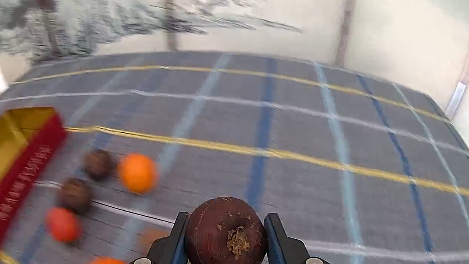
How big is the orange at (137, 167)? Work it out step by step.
True size ≈ 4.0 cm
Endpoints: (137, 153), (137, 193)
Size in pixels = 193 − 153 = 40 px
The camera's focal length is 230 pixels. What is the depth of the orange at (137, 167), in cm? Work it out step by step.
Depth = focal length × true size ÷ size in pixels = 230 × 4.0 ÷ 40 = 23.0 cm
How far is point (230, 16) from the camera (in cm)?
55.3
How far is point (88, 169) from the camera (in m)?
0.229
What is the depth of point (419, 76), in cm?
49.7
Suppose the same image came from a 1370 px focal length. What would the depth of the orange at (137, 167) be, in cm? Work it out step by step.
Depth = focal length × true size ÷ size in pixels = 1370 × 4.0 ÷ 40 = 137.0 cm
